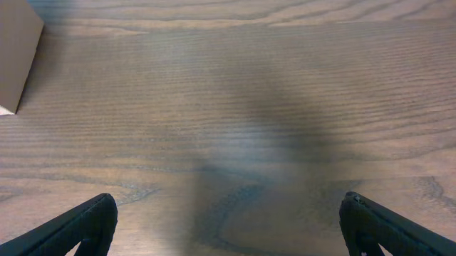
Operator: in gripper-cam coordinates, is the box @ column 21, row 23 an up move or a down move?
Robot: Aiming the end effector at the box requires, in the camera image, a move up.
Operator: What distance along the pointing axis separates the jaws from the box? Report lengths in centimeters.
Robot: The fingertips would draw even with the box after a forward move of 19.6 centimeters.
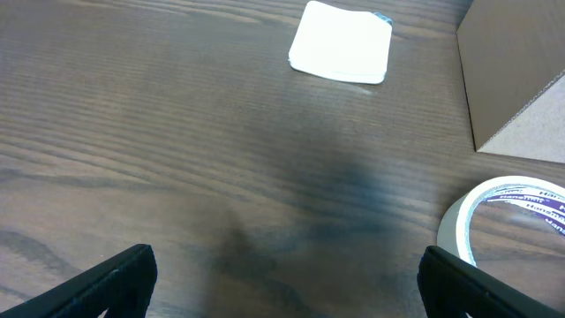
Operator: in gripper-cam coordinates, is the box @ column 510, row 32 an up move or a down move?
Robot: Aiming the end effector at the box requires, in the camera image, a move up.
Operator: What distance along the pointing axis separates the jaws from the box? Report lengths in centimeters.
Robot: The fingertips would draw even with the box after a forward move of 12.4 centimeters.
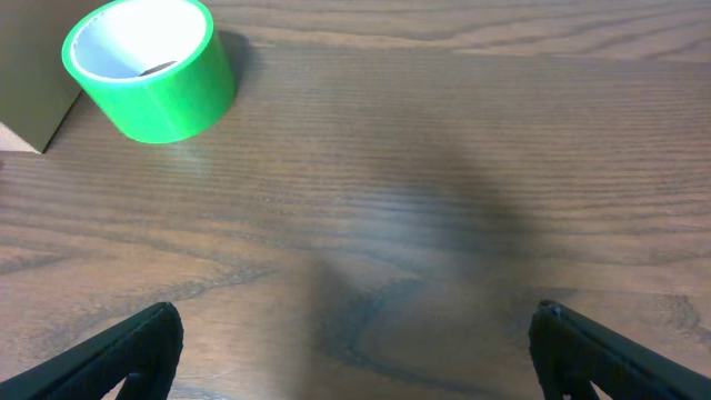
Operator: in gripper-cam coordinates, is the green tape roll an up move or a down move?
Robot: Aiming the end effector at the green tape roll requires, in the camera image, a move up.
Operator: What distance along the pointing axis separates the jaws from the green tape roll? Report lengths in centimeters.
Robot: The fingertips would draw even with the green tape roll after a forward move of 20.7 centimeters.
